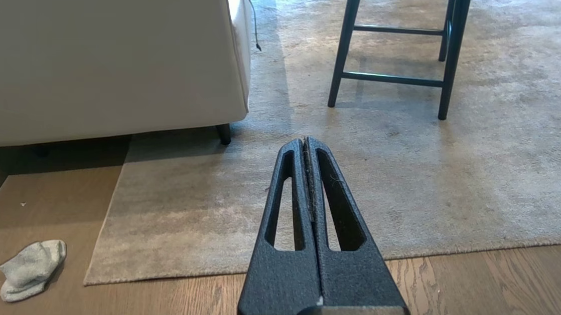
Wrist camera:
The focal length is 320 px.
> In this image, is the pale blue-grey cloth at pixel (30, 270) narrower than 5 cm?
(1) Yes
(2) No
2
